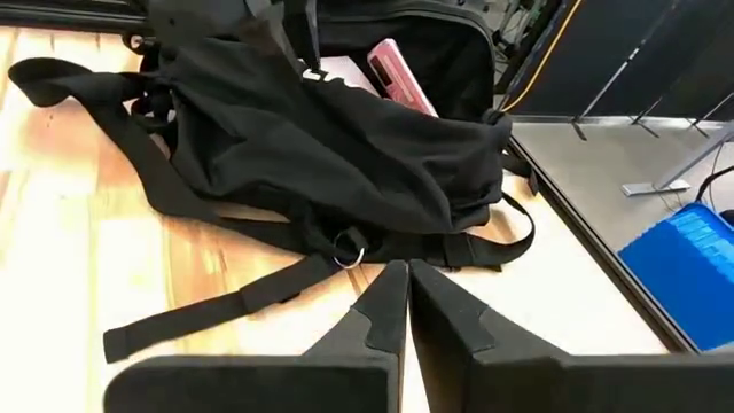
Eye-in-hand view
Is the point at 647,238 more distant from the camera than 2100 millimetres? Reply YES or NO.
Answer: NO
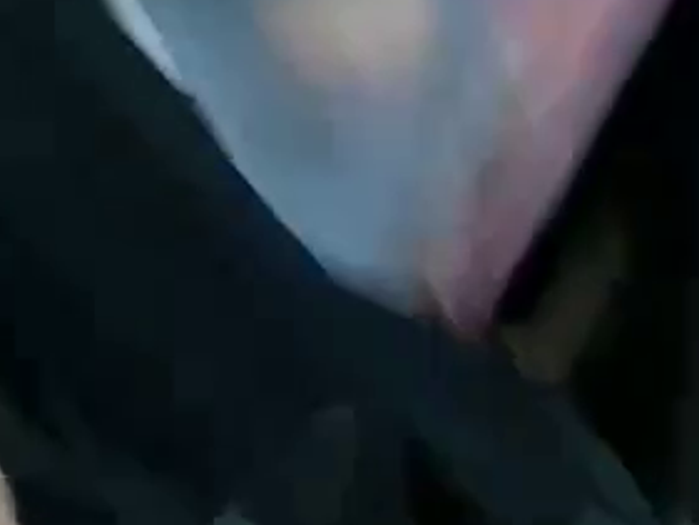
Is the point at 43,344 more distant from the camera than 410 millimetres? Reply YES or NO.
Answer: NO
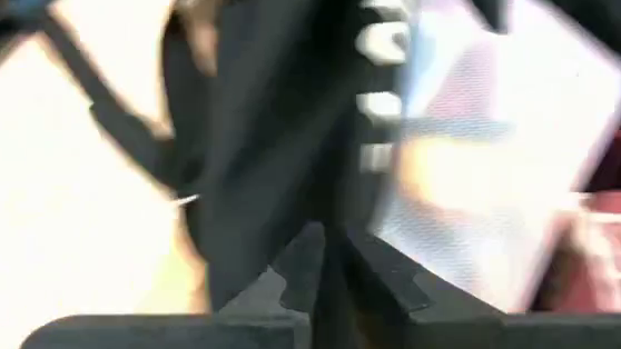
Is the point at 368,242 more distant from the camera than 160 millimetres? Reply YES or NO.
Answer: NO
